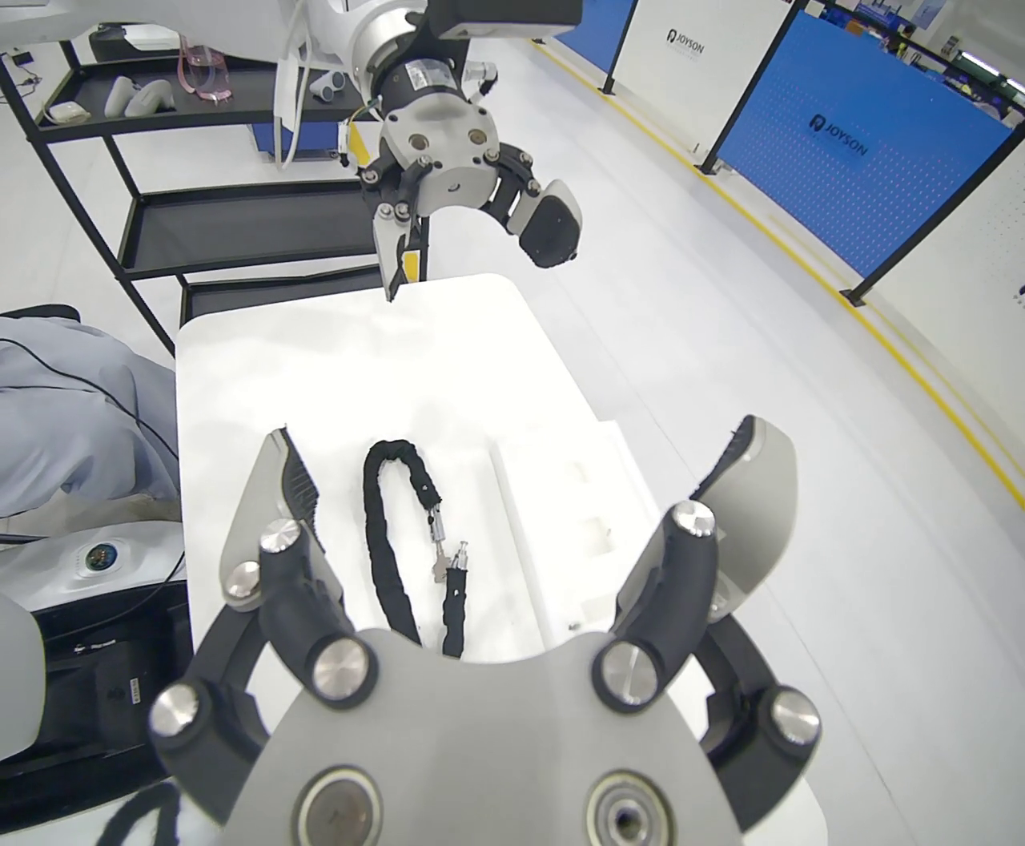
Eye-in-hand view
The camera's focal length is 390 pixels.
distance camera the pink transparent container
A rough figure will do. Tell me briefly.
I'd estimate 76 cm.
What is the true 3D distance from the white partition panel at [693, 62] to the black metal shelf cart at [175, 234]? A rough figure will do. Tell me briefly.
Estimated: 317 cm.
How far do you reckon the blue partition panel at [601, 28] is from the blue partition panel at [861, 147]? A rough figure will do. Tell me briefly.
The distance is about 224 cm.
